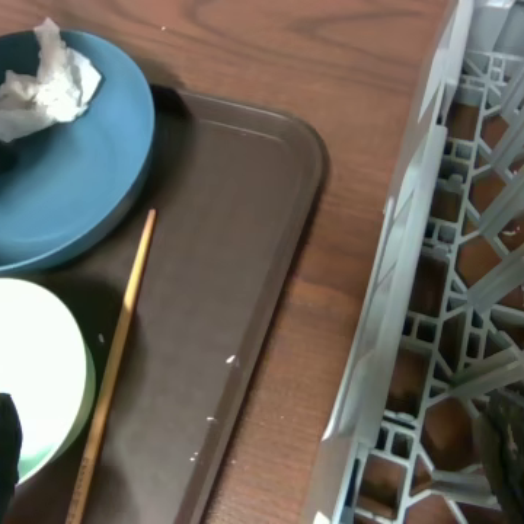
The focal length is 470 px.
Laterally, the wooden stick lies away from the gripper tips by 90mm left.
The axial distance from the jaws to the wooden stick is 137mm.
